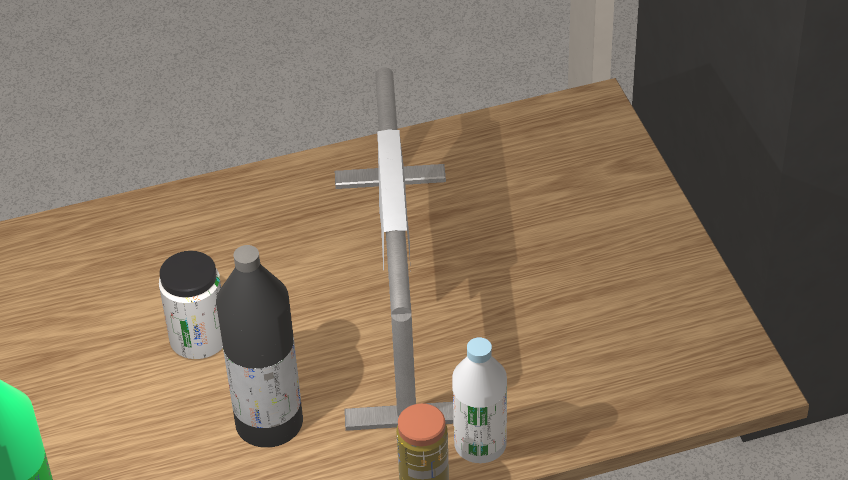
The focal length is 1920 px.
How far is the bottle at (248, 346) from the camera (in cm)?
232.6
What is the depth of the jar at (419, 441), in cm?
230.4
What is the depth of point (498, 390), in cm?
234.0
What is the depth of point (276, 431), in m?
2.435
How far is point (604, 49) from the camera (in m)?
4.000
